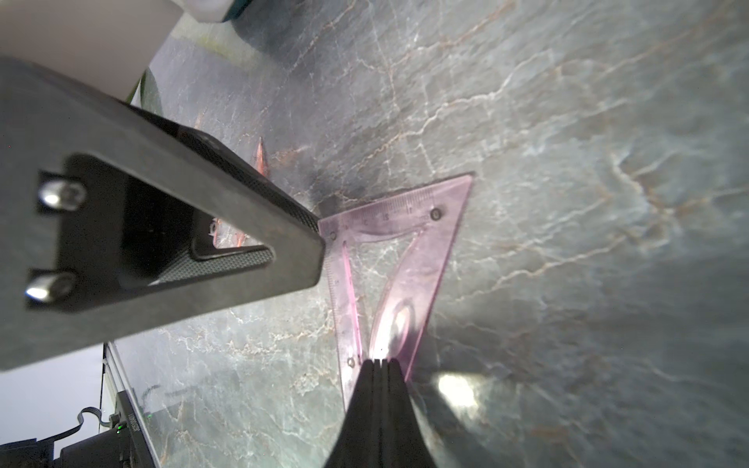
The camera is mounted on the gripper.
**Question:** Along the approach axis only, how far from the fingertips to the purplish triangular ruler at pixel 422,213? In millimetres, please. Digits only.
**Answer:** 26

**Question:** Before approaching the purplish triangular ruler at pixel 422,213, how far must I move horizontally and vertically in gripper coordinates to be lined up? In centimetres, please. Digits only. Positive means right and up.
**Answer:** [+1.7, +4.9]

